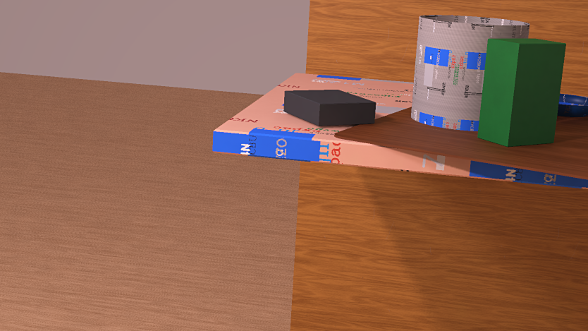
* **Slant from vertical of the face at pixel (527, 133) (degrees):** 0°
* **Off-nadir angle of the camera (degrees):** 76°
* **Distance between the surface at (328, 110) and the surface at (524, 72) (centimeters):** 23 centimetres
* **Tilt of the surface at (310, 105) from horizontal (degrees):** 89°
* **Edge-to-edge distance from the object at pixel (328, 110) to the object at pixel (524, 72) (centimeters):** 13 centimetres
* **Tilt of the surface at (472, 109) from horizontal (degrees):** 90°
